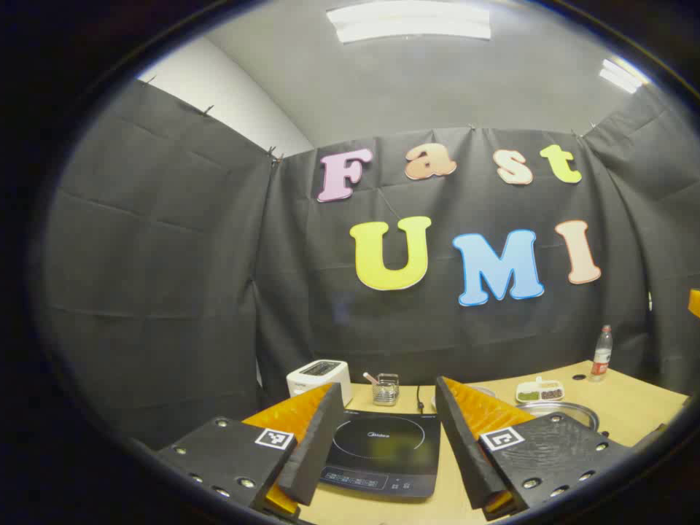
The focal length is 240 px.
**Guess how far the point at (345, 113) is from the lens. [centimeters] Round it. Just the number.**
200

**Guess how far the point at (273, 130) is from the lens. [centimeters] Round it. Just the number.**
184

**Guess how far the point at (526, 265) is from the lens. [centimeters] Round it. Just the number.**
76

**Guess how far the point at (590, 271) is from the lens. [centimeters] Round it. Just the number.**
60

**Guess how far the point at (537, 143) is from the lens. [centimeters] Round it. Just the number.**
80

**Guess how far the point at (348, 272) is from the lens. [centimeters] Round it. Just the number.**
102

